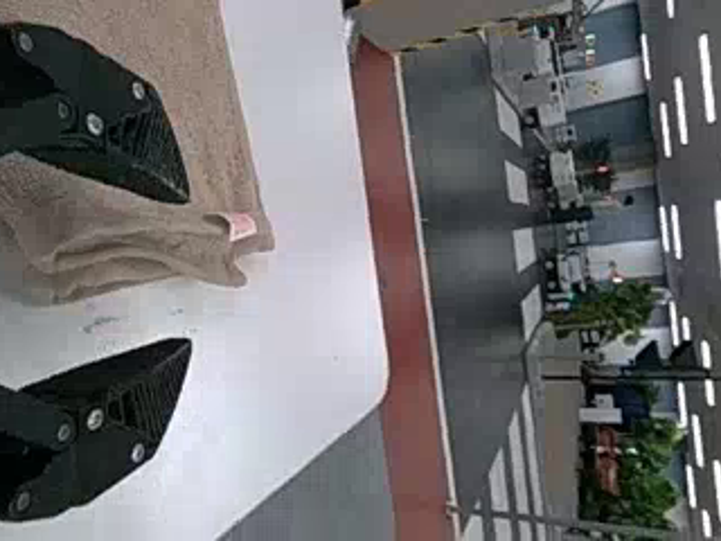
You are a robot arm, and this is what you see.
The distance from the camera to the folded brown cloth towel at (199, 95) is 31cm.
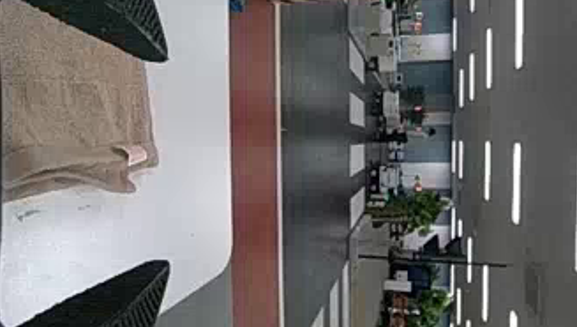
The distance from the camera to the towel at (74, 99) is 32cm.
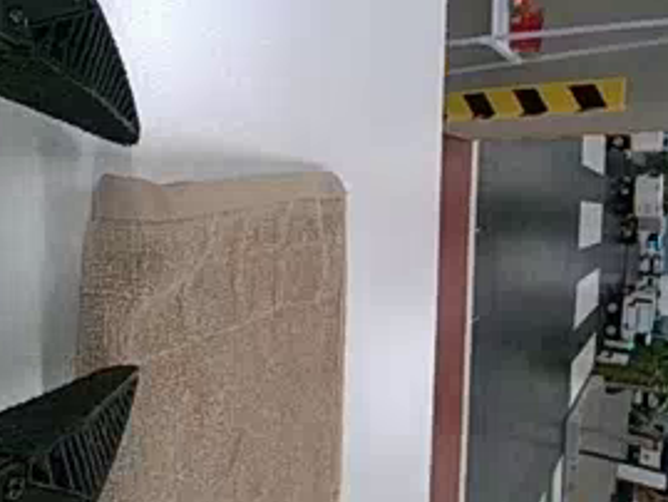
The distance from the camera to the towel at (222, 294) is 24cm.
